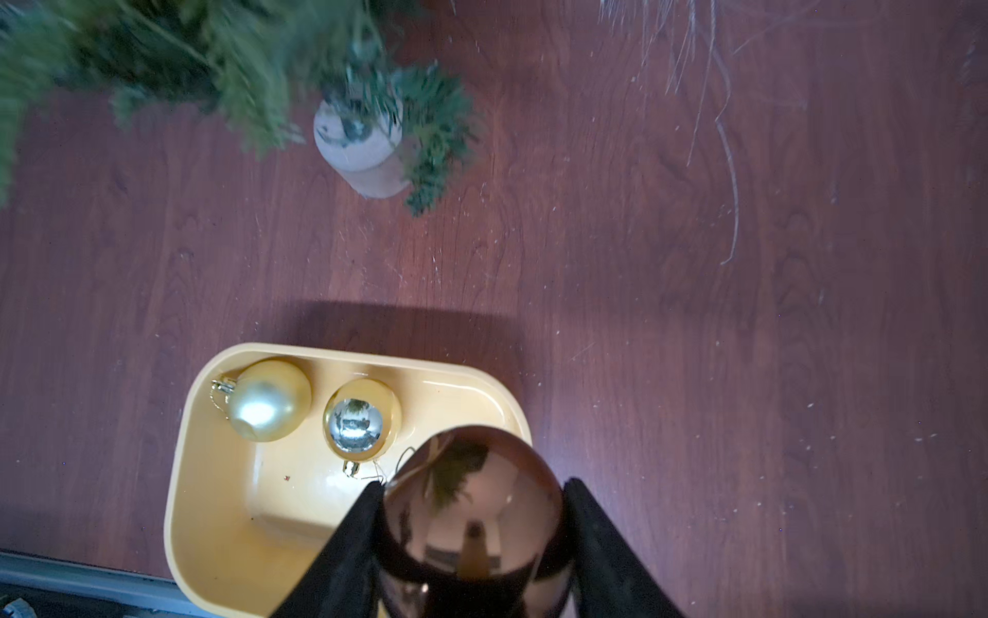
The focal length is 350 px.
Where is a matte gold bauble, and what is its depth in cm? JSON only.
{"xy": [267, 400], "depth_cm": 25.0}
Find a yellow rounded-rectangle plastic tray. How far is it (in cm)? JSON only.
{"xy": [182, 481], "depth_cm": 24.7}
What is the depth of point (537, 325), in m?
0.290
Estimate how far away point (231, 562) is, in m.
0.264
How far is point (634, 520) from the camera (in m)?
0.269
